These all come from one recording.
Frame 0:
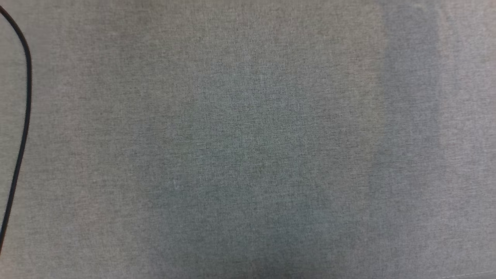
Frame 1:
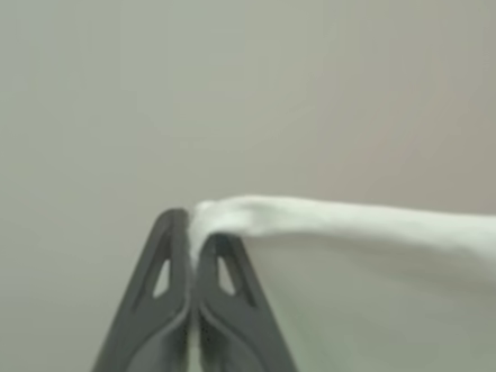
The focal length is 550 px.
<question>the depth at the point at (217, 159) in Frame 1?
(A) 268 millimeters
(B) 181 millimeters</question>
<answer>A</answer>
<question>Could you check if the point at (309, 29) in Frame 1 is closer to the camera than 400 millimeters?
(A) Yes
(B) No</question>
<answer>A</answer>
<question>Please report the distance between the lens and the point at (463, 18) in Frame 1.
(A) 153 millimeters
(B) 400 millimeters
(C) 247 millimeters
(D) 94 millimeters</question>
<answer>C</answer>
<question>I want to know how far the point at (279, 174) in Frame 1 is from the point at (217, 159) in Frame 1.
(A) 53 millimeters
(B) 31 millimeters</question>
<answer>B</answer>
